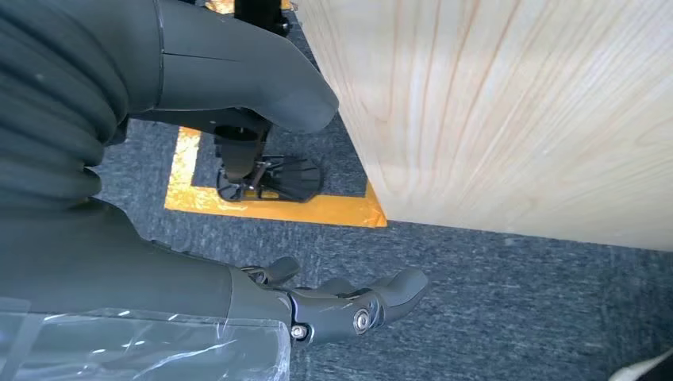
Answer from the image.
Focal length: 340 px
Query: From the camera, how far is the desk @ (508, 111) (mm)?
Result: About 187 mm
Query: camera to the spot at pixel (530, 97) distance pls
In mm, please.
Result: About 170 mm
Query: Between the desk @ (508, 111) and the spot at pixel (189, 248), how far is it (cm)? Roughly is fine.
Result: About 71 cm
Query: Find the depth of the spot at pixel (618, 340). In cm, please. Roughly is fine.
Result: About 55 cm
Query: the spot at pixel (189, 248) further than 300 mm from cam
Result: Yes
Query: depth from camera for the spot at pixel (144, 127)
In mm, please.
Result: About 837 mm
